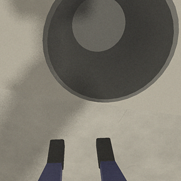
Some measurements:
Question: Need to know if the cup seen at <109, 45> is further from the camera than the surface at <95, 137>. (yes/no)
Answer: no

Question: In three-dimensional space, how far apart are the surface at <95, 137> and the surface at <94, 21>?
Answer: It's about 169 millimetres.

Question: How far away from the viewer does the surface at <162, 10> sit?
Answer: I'd say 110 millimetres.

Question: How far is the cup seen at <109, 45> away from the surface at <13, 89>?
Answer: My estimate is 131 millimetres.

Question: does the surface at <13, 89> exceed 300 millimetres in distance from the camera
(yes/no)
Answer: no

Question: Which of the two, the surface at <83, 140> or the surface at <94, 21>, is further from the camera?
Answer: It's the surface at <83, 140>.

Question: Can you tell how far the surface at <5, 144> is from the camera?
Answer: 266 millimetres, roughly.

